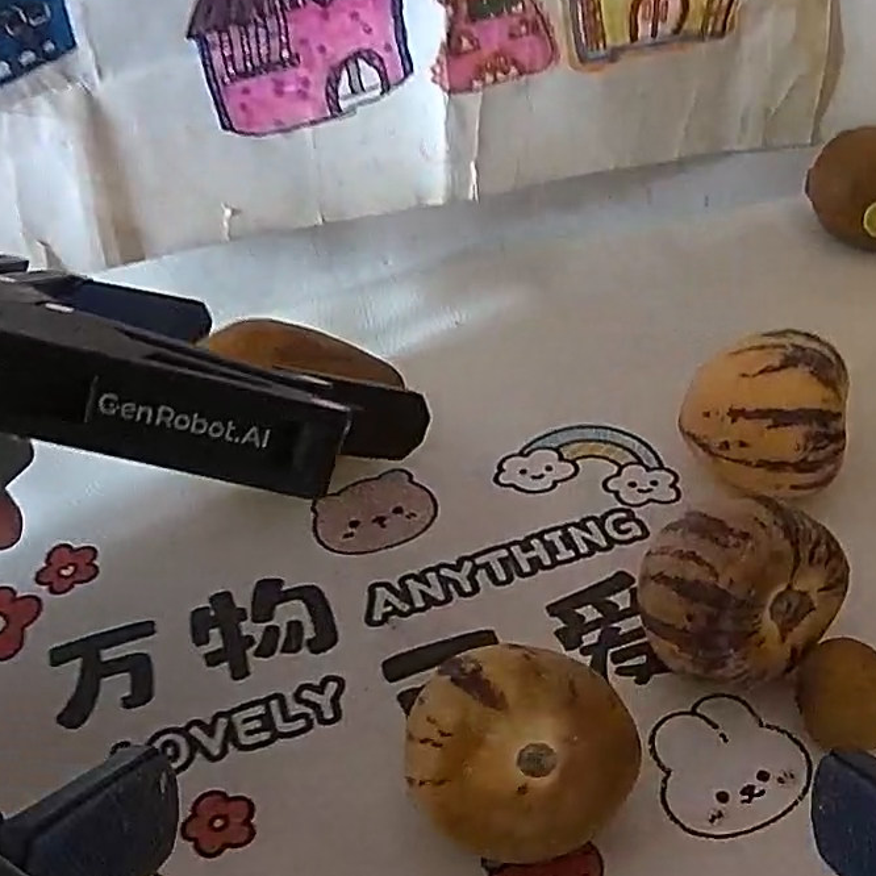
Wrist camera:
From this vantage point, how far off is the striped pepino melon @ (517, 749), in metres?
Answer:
around 0.201 m
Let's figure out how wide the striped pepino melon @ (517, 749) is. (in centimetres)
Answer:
around 5.1 cm
